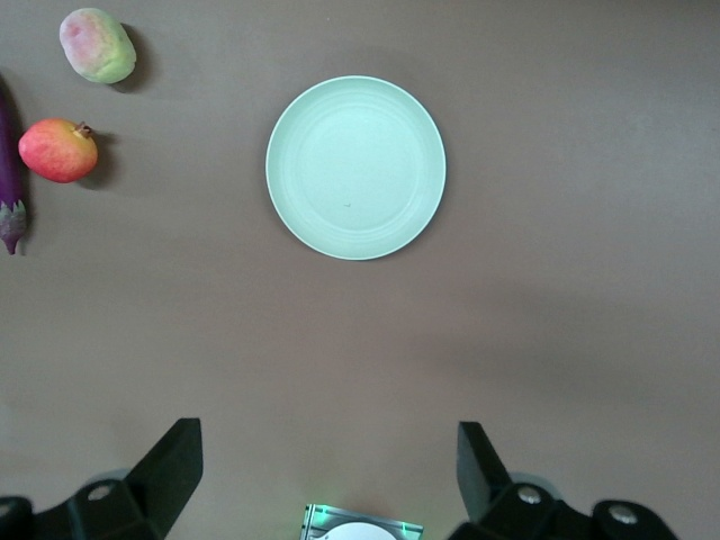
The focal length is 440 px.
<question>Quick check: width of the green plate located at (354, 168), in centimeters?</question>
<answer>Approximately 23.0 cm</answer>
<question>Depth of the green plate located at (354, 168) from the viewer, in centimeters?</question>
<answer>Approximately 56.6 cm</answer>
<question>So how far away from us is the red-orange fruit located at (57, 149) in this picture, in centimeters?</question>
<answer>Approximately 52.5 cm</answer>
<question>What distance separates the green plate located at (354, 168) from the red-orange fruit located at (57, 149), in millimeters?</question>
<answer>Approximately 364 mm</answer>
